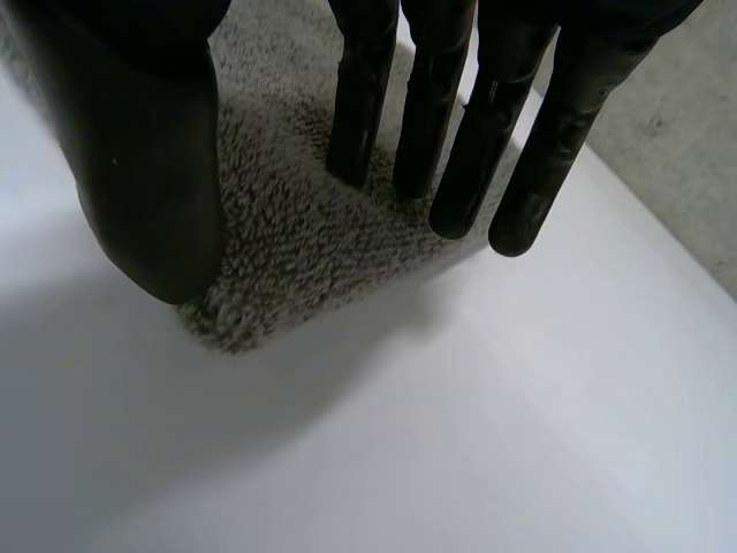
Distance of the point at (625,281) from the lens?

43.3 cm

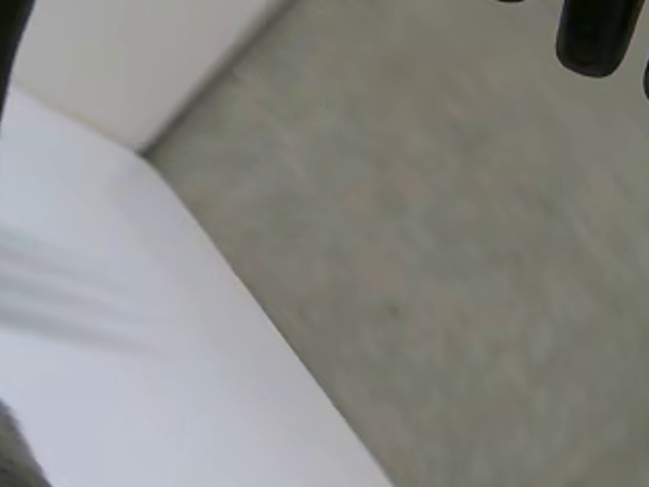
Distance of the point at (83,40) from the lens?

79.6 cm

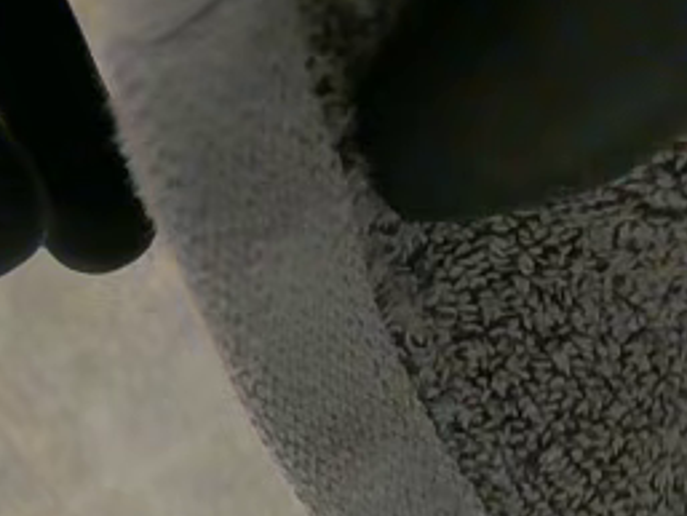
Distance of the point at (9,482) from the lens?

71.3 cm

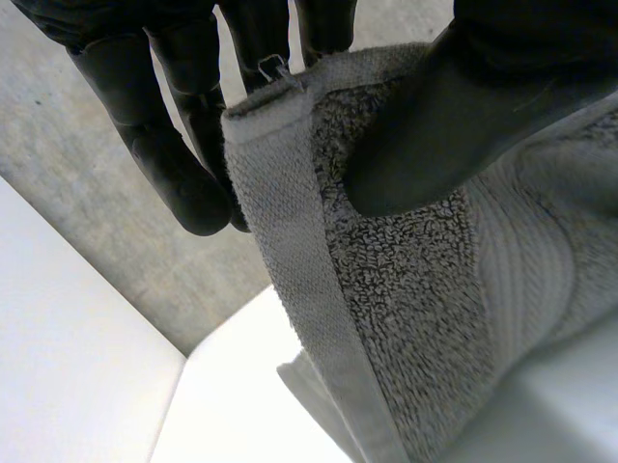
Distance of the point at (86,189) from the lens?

62.6 cm

